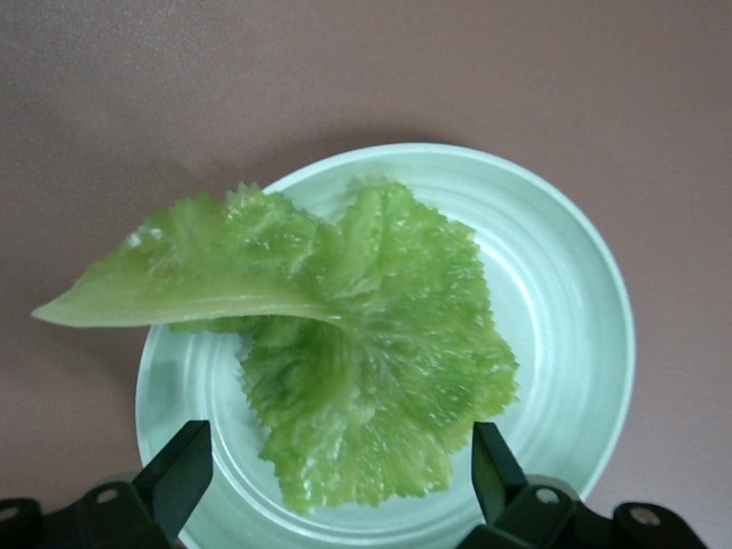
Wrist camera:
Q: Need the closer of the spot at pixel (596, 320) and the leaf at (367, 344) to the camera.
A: The leaf at (367, 344)
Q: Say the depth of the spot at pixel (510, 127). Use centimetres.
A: 18.6 centimetres
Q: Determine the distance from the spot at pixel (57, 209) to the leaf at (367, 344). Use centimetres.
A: 12.0 centimetres
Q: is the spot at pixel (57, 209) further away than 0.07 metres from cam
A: Yes
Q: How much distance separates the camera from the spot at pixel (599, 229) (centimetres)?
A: 20.6 centimetres
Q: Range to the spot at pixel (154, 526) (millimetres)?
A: 89 millimetres
